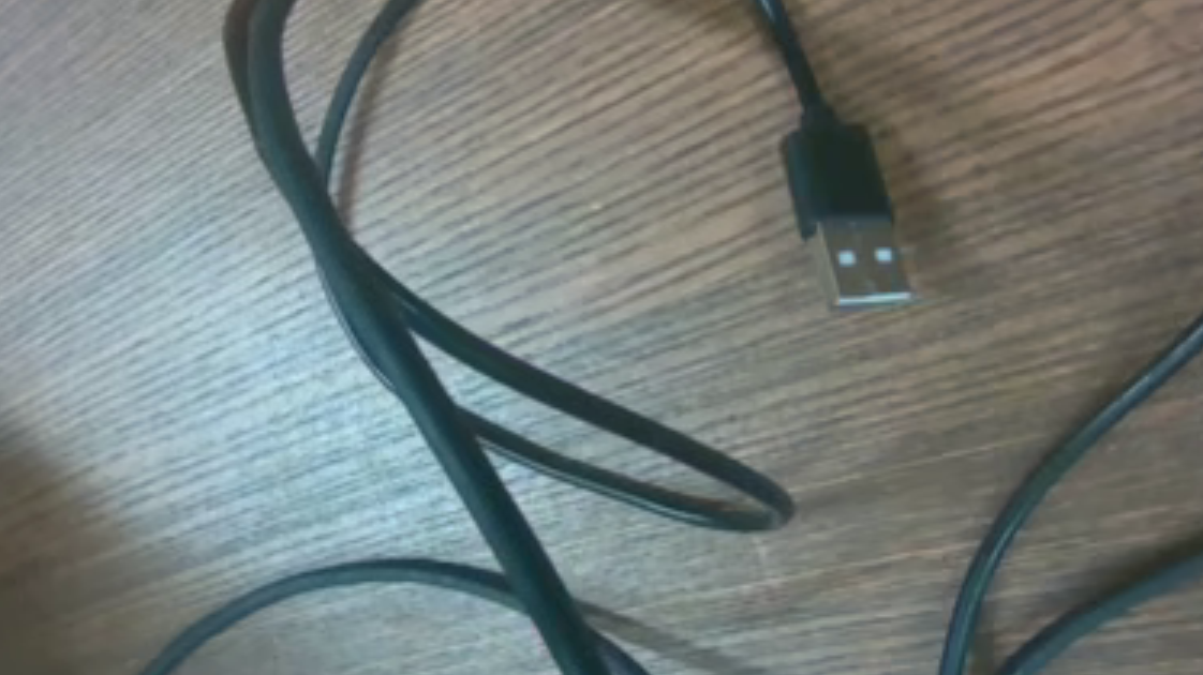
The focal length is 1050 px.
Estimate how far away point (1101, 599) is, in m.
0.155
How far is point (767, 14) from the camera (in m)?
0.165
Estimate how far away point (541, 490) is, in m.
0.194
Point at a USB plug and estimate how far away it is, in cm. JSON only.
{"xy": [828, 152], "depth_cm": 15.8}
